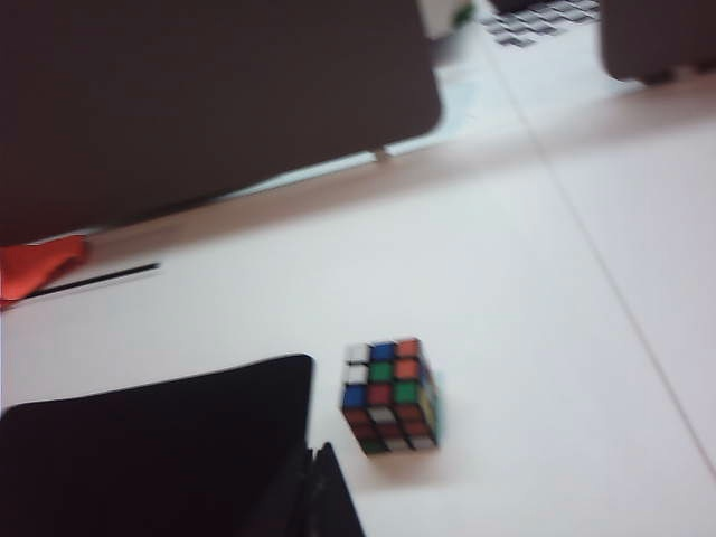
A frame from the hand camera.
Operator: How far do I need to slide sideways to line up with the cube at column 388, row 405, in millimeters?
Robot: Right by 22 mm
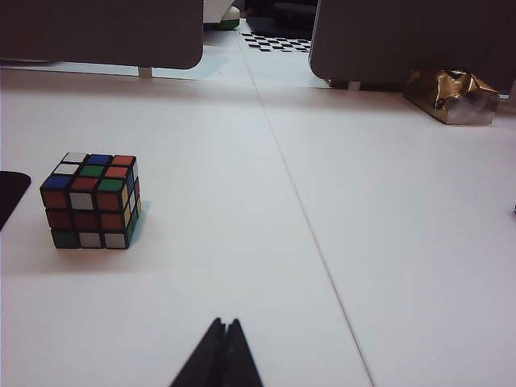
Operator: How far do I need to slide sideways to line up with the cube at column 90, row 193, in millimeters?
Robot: Left by 121 mm
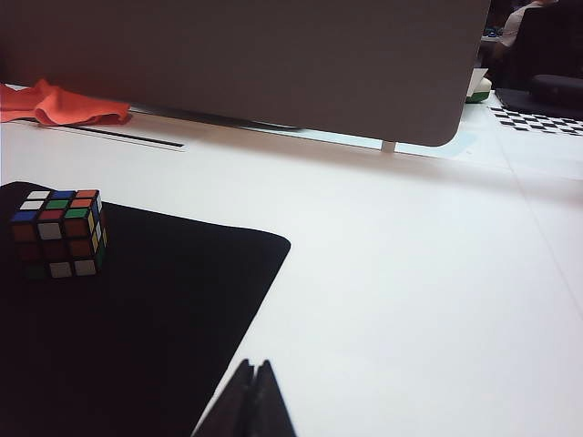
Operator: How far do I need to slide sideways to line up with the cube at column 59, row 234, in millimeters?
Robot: Left by 186 mm
